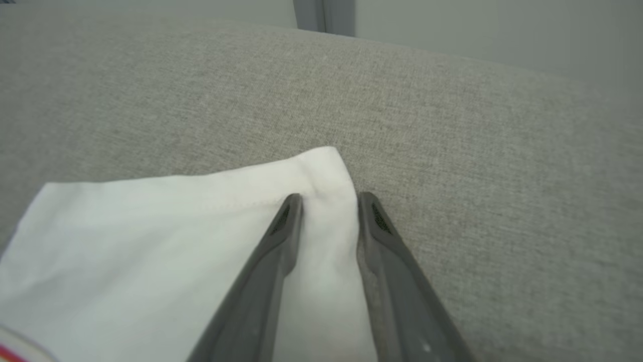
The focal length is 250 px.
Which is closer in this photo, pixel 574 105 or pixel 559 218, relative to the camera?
pixel 559 218

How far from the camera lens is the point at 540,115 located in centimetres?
11.8

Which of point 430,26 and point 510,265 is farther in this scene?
point 430,26

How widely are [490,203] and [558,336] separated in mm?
49

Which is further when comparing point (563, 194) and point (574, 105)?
point (574, 105)

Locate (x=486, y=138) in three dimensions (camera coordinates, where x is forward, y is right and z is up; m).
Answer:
(0.114, 0.077, 0.019)

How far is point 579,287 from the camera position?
0.084 metres

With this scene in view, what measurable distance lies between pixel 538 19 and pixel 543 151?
339 mm

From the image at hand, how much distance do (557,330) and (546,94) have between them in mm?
112

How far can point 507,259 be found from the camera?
9.0cm

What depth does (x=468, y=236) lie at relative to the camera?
94 mm

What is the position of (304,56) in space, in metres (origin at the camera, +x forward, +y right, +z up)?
(0.145, -0.010, 0.072)

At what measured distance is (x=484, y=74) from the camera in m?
0.133

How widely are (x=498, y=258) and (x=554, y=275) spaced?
0.066 feet

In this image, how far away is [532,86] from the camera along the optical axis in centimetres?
12.7

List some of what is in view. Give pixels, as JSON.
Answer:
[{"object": "white sleeve", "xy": [166, 252]}]

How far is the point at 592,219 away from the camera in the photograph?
3.66 inches

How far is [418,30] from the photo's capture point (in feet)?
1.229
